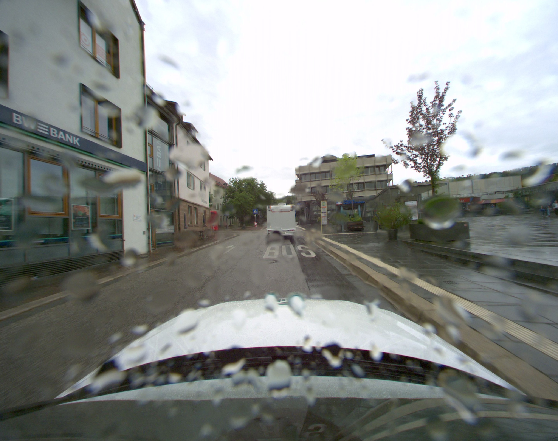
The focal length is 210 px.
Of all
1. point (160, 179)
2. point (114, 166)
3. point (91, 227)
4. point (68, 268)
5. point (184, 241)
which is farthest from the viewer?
point (184, 241)

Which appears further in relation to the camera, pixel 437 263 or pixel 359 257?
pixel 359 257

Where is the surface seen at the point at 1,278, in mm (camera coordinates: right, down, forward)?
(-7220, 1491, 5360)

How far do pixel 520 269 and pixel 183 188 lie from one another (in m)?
17.2

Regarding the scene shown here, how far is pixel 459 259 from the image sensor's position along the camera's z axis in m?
5.98

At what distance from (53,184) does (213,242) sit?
849 cm

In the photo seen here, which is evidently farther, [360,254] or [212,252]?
[212,252]

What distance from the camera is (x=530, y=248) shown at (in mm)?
5957

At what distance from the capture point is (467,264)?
5715 mm

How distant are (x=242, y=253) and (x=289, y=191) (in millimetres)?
25330

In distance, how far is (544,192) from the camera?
35.5 metres

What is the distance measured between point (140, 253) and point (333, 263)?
9093mm

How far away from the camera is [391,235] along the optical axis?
400 inches

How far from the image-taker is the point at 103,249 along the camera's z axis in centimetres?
826

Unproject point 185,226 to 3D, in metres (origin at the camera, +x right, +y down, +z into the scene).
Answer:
(-6.73, 0.49, 14.47)

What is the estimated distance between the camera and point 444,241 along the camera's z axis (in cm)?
835

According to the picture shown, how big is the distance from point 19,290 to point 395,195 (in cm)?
1718

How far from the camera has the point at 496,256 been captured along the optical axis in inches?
208

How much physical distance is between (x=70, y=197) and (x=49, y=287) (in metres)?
3.48

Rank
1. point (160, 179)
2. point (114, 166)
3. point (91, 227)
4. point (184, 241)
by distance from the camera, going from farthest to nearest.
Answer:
point (184, 241)
point (160, 179)
point (114, 166)
point (91, 227)

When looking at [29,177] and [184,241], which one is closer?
[29,177]

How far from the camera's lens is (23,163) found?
6085 mm

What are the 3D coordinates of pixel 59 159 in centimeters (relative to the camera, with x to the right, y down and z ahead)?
(-722, -192, 676)
